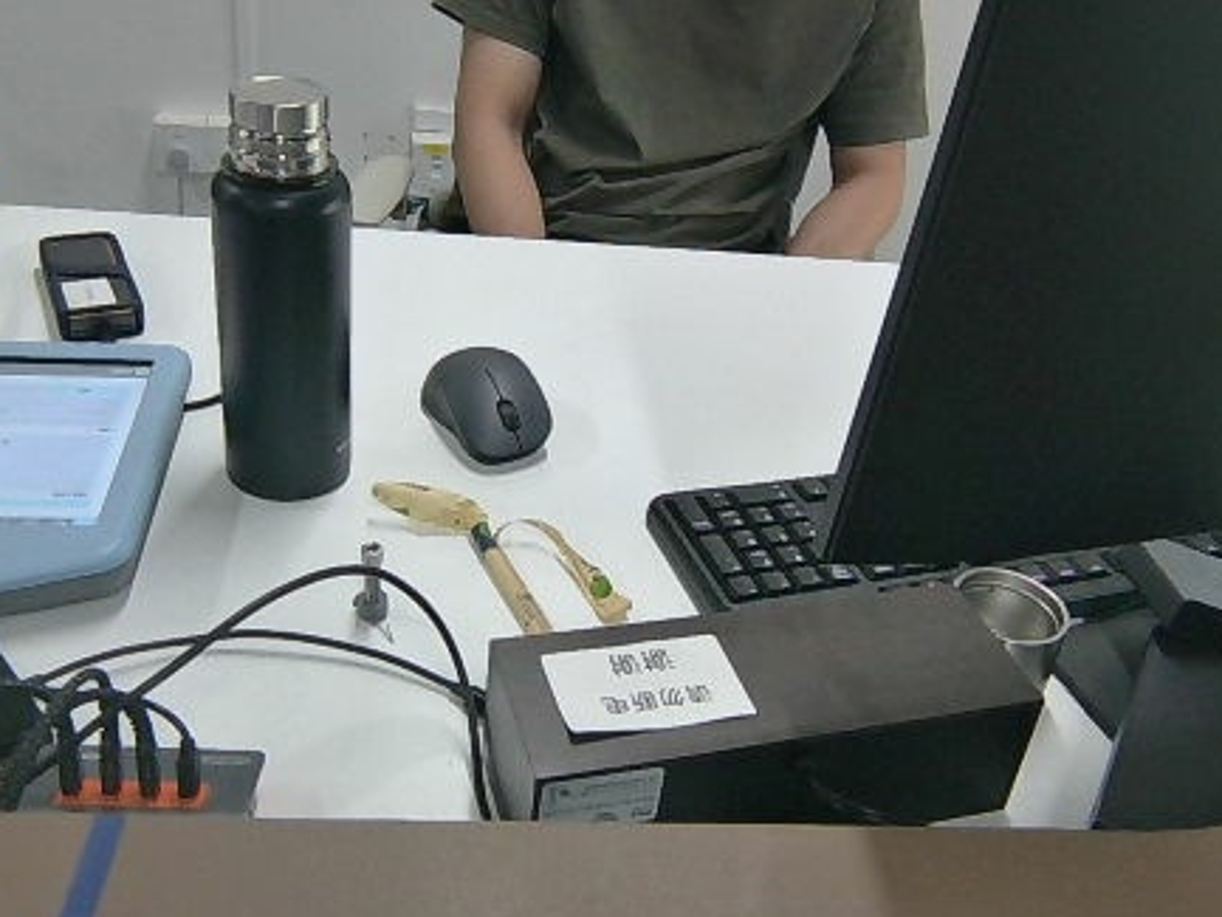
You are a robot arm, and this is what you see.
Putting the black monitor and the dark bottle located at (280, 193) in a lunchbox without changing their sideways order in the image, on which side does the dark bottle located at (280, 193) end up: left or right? Left.
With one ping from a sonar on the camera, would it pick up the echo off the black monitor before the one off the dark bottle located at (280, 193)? Yes.
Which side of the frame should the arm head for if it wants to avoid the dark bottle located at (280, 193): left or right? Right.
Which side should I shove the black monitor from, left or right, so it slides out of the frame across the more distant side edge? Right.
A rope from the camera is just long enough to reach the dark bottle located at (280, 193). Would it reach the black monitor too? Yes.
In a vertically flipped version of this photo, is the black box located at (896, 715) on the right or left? Right.
